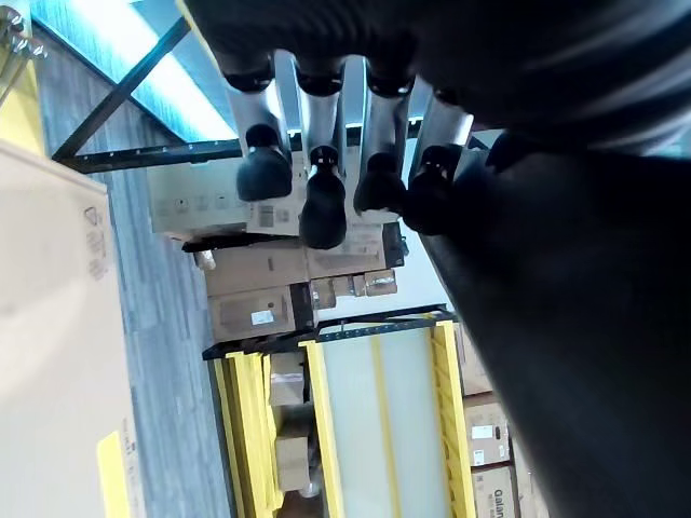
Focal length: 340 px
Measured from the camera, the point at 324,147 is 0.111 m away.
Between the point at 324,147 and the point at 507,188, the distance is 0.060 m.
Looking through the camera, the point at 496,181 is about 0.087 m away.
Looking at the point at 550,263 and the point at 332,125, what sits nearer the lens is the point at 550,263.
